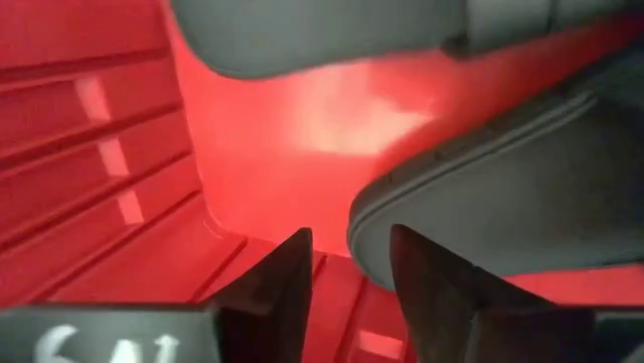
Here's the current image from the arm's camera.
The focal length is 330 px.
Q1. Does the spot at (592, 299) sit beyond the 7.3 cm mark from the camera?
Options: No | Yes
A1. Yes

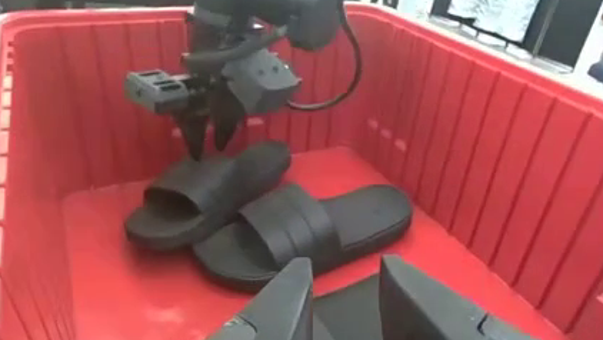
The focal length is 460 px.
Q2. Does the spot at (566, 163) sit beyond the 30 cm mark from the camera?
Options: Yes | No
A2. Yes

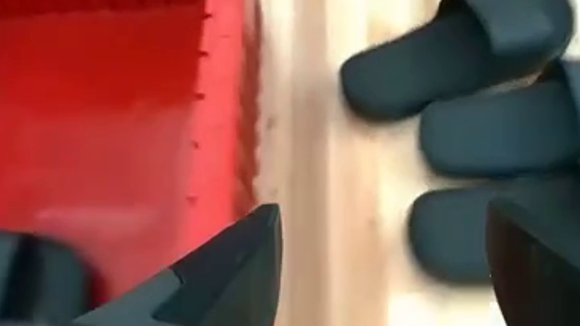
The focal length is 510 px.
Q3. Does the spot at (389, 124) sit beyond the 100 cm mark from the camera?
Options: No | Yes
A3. No

